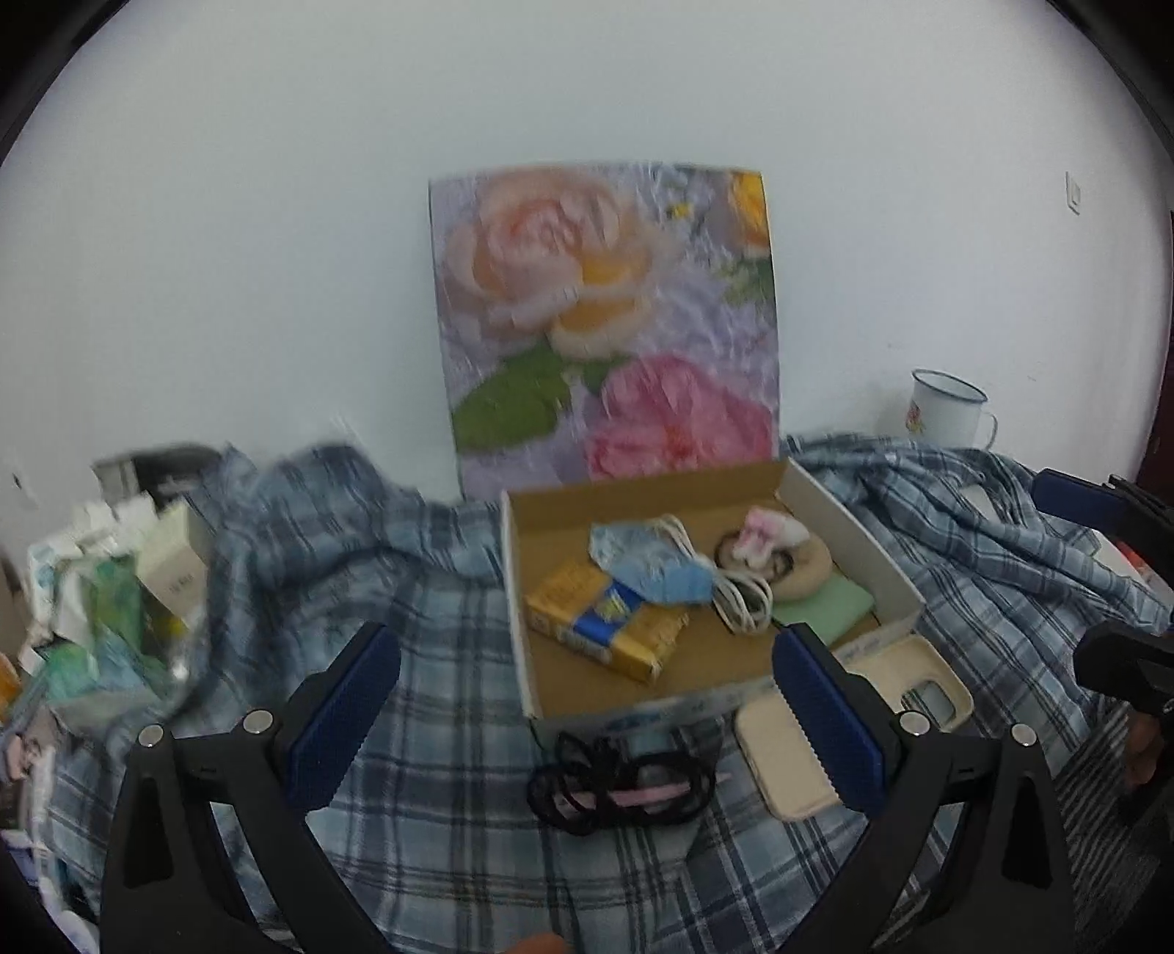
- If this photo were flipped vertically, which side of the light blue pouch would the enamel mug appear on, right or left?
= right
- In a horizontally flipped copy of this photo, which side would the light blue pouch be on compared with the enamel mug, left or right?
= right
